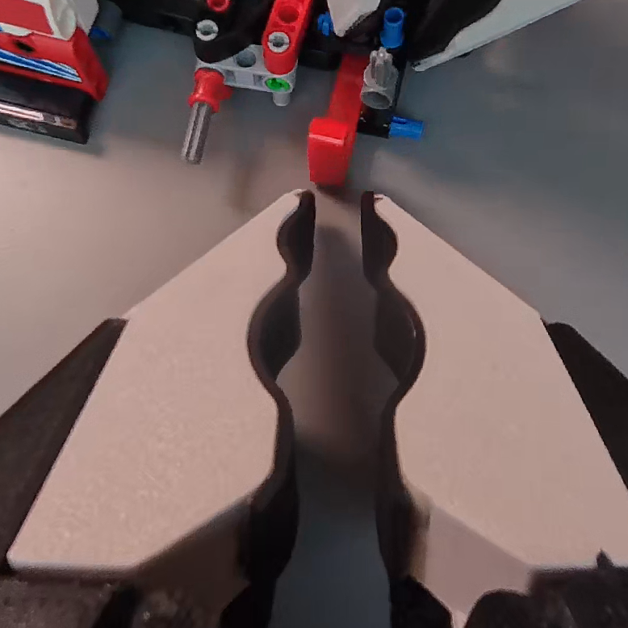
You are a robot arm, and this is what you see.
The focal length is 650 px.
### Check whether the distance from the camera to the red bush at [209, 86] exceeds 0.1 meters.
yep

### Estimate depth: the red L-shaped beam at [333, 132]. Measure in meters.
0.141 meters

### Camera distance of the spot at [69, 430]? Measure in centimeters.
8.1 centimeters

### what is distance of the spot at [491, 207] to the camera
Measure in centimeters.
15.9 centimeters

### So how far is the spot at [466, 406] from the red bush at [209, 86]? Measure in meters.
0.102 meters

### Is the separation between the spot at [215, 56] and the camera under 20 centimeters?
yep

